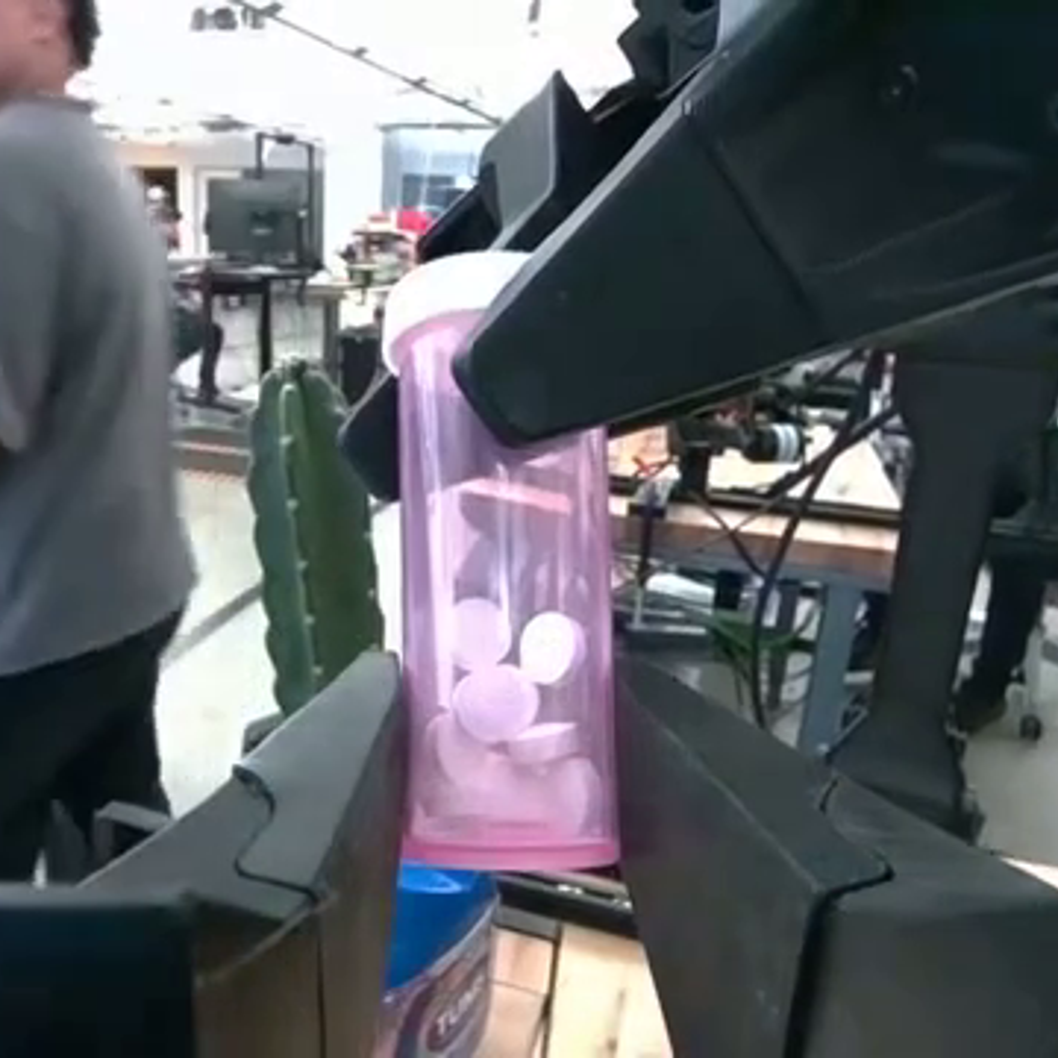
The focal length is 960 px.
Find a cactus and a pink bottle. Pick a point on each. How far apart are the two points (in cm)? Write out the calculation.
Cactus: pixel (304, 486), depth ≈ 49.0 cm
Pink bottle: pixel (501, 509), depth ≈ 10.0 cm
Gap in the image plane ≈ 7.7 cm
Depth gap = 49.0 − 10.0 = 39.0 cm
Straight-line distance = √(gap in the image plane² + depth gap²) = √(7.7² + 39.0²) = 39.8 cm
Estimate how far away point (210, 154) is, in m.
5.312
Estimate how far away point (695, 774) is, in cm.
7.7
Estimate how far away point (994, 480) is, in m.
0.509
